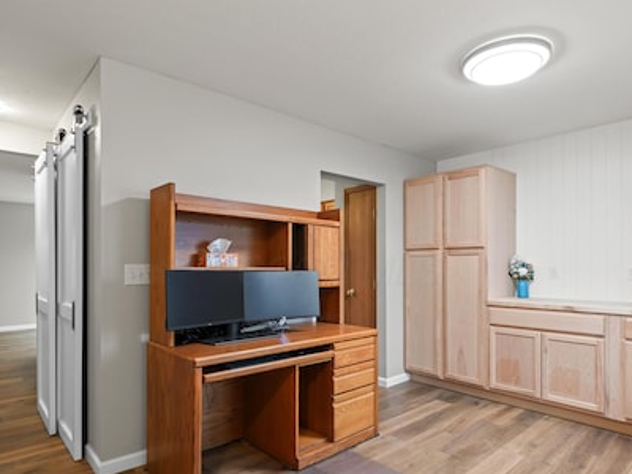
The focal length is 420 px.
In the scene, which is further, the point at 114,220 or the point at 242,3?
the point at 114,220

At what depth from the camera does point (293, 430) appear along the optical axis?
96.6 inches

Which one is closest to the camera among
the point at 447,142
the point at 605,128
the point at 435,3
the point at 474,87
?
the point at 435,3

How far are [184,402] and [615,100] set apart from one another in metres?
3.57

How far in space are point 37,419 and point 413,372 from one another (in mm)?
3399

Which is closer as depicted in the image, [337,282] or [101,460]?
[101,460]

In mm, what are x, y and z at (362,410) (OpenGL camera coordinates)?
(330, -1211, -2785)

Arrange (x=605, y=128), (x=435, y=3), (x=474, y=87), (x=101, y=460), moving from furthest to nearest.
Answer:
(x=605, y=128) → (x=474, y=87) → (x=101, y=460) → (x=435, y=3)

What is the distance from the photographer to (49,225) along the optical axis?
316 centimetres

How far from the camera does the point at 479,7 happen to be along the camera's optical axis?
2.05 metres

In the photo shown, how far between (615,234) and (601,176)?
532 mm

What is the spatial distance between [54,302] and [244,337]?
1485 millimetres

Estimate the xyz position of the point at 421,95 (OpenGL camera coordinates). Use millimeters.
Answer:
(777, 1017, -3088)

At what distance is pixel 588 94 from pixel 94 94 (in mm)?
3347

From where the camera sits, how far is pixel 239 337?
2.63 metres

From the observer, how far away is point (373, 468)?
94.9 inches

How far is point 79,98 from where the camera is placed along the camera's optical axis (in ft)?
10.2

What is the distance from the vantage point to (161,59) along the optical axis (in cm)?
265

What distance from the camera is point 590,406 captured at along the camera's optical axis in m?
2.96

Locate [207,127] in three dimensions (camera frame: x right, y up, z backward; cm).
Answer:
(-74, 75, -303)

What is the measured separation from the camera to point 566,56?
96.7 inches

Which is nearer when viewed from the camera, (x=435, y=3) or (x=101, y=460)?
(x=435, y=3)

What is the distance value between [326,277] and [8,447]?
247 centimetres
